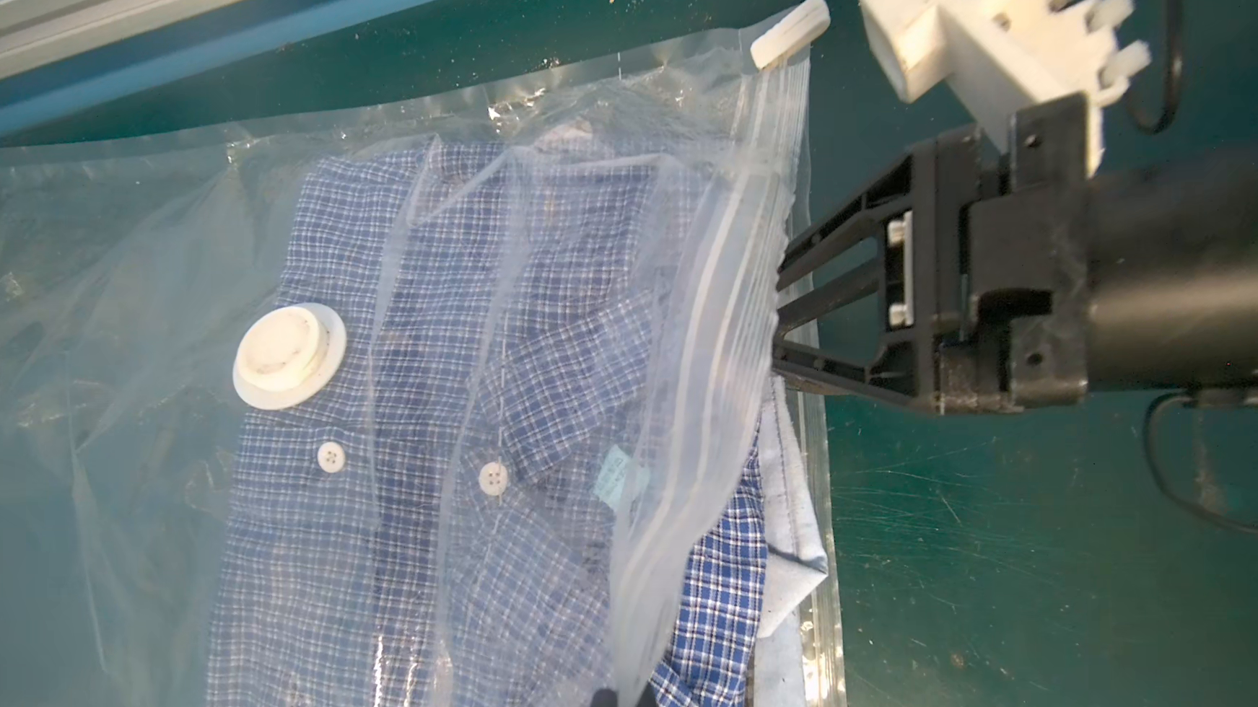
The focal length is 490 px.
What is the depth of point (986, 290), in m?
0.116
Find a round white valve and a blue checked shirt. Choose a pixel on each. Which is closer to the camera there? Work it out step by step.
Round white valve: at (291, 345), depth ≈ 22.6 cm
Blue checked shirt: at (412, 659), depth ≈ 20.4 cm
Depths: 20.4 < 22.6
Closer: blue checked shirt
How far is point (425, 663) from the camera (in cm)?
20.2
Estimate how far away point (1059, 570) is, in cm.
22.2
